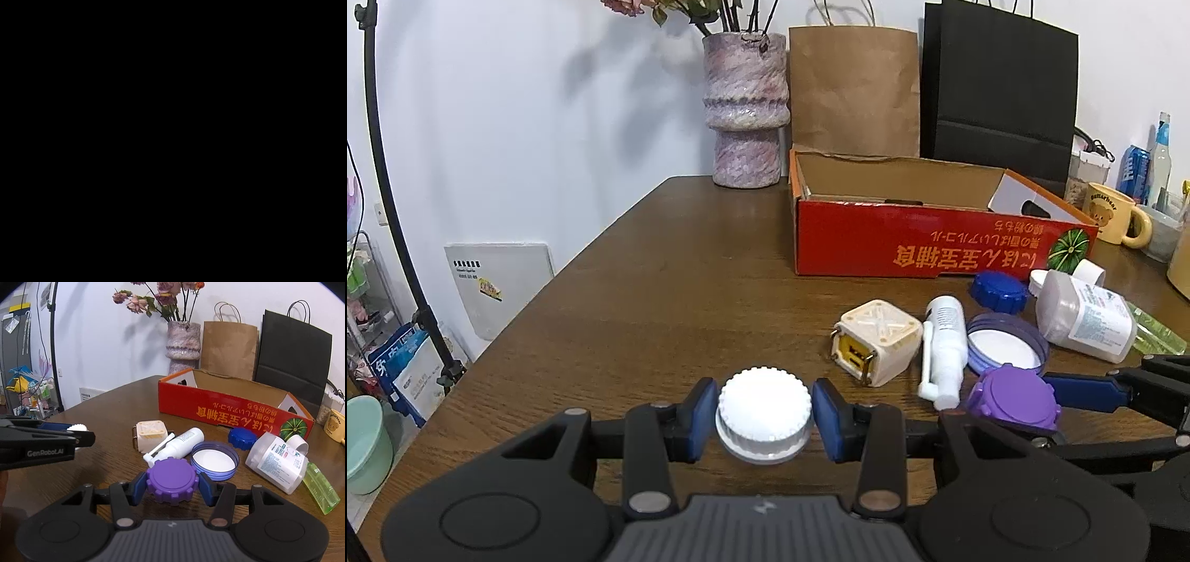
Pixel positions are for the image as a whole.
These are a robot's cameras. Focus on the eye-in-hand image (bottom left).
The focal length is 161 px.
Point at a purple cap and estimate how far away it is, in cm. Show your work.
Pixel: (172, 479)
Endpoints: (147, 488), (196, 474)
Span in the image = √((196 - 147)² + (488 - 474)²) = 51 px
Real span ≈ 4.6 cm
Depth = focal length × real span / span in the image = 161 × 4.6 / 51 = 14.5 cm
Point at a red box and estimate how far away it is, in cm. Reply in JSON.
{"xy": [215, 411], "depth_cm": 30.1}
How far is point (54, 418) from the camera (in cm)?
32.5
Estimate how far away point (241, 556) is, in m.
0.036
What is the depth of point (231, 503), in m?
0.071
